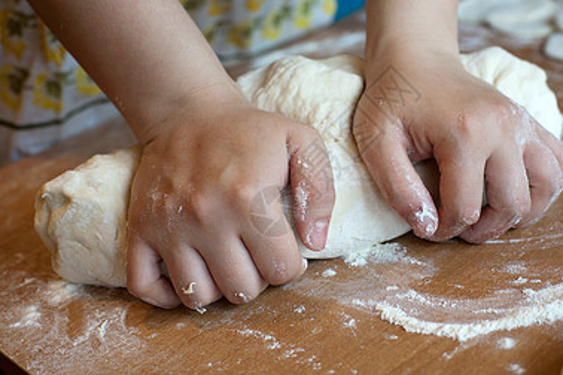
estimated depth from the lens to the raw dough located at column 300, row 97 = 63.7 cm.
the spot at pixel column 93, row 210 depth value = 59.0 cm.
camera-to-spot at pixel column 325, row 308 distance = 57.3 cm.
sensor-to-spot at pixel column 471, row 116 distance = 57.5 cm.
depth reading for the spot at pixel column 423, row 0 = 65.9 cm.
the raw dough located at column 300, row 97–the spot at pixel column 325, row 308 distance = 13.8 cm.
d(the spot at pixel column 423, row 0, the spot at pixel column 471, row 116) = 11.5 cm.
